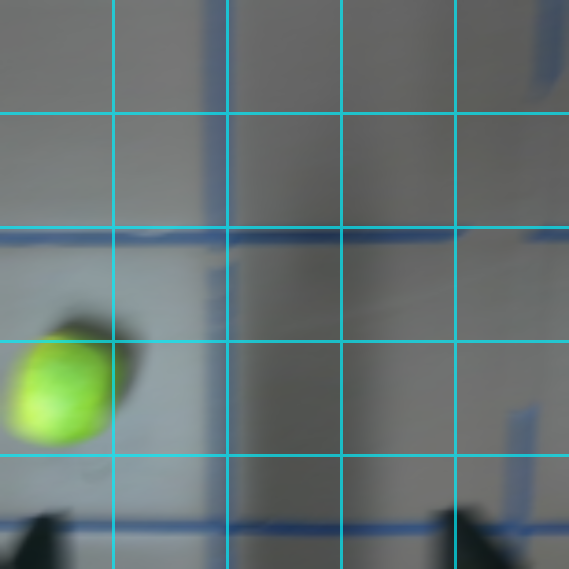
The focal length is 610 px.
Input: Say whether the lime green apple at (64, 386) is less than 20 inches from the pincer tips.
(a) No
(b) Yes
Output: b
